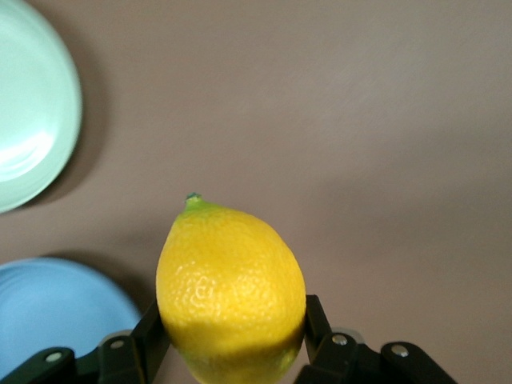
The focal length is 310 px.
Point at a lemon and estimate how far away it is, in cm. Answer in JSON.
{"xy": [232, 290], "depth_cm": 11.9}
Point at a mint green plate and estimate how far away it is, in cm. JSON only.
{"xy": [40, 84], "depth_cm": 29.3}
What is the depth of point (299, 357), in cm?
33.4
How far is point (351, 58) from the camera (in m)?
0.30
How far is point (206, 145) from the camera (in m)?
0.31
